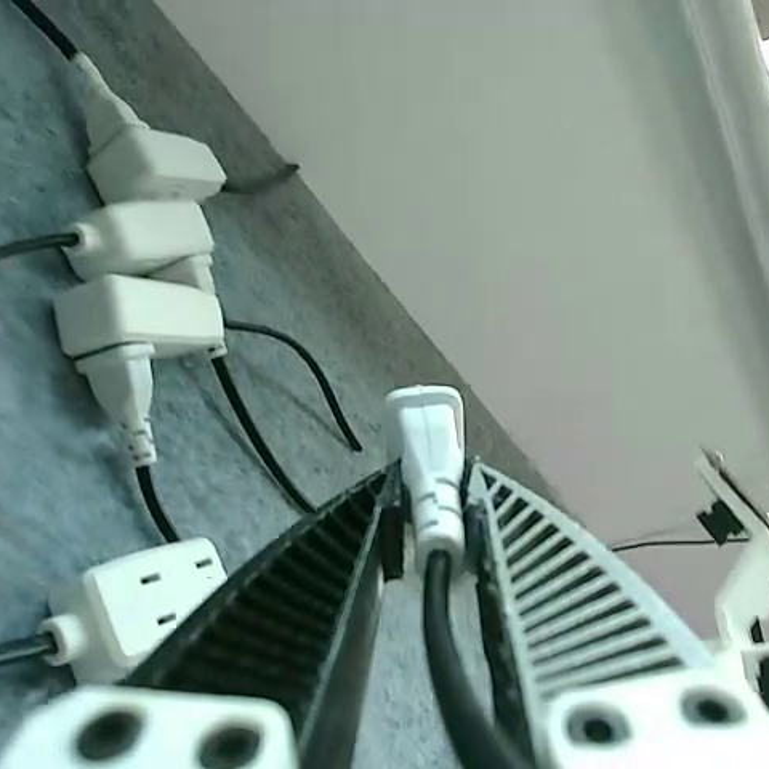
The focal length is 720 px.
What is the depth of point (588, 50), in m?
0.41
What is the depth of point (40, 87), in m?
0.28
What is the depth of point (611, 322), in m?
0.56
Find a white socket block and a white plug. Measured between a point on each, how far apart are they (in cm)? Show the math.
White socket block: pixel (114, 311), depth: about 22.5 cm
White plug: pixel (128, 601), depth: about 19.5 cm
Offset in the image plane: about 8.3 cm
Depth offset = 22.5 - 19.5 = 3.0 cm
Straight-line distance = sqrt(offset in the image plane^2 + depth offset^2) = sqrt(8.3^2 + 3.0^2) = 8.8 cm
